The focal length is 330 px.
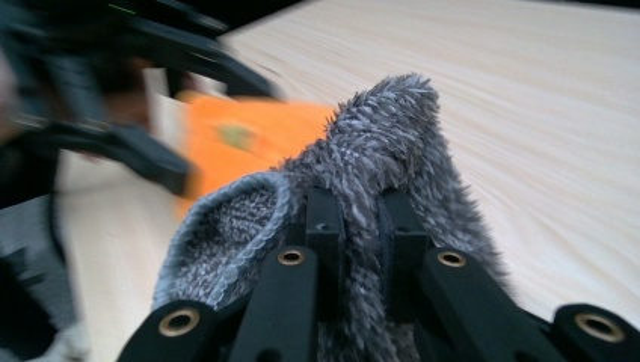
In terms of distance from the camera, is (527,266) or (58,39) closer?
(58,39)

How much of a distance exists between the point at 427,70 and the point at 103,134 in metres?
0.317

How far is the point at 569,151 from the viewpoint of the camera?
239 millimetres

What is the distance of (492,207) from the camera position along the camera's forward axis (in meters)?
0.216

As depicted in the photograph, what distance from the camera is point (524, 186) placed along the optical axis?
0.734 ft

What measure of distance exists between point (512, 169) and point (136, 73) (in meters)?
0.257

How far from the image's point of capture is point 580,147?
0.240 m

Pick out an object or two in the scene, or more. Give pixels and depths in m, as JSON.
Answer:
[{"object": "sock", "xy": [363, 187], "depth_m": 0.086}, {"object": "plush", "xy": [249, 136], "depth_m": 0.136}]

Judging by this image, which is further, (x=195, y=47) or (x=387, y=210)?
(x=195, y=47)

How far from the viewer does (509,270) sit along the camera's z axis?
0.602 ft

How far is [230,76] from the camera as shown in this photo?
181 millimetres

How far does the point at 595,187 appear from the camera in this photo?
0.698ft

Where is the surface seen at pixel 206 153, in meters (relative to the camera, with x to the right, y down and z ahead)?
(-0.048, -0.012, 0.140)

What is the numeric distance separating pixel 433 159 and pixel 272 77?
0.345 meters

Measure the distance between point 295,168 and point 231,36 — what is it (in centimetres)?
52.3

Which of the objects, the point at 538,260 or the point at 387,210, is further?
the point at 538,260

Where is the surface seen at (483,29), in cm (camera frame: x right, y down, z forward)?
(20.4, -18.8, 40.4)

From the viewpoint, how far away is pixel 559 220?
20.0cm
